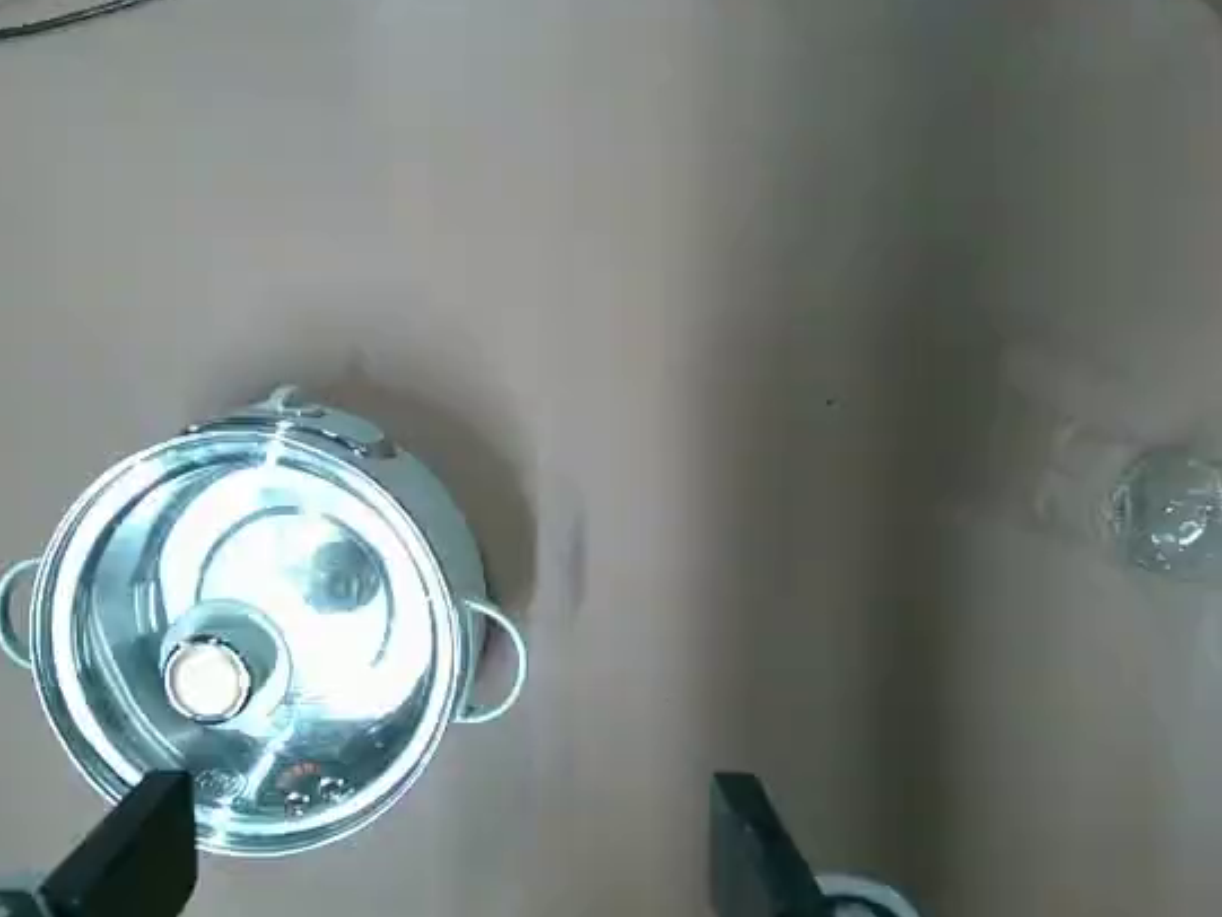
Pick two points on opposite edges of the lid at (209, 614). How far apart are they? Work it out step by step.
Physical size ≈ 24.4 cm
Edge pixels: (56, 533), (439, 737)
Size in the image = √((439 - 56)² + (737 - 533)²) = 434 px
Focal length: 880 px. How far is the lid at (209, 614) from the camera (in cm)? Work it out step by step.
Depth = focal length · physical size / size in the image = 880 · 24.4 / 434 = 49.5 cm
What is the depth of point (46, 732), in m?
0.645
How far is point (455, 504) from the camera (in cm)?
58.5
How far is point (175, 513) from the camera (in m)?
0.548
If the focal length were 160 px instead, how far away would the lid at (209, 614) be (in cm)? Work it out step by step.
Depth = focal length · physical size / size in the image = 160 · 24.4 / 434 = 9.0 cm
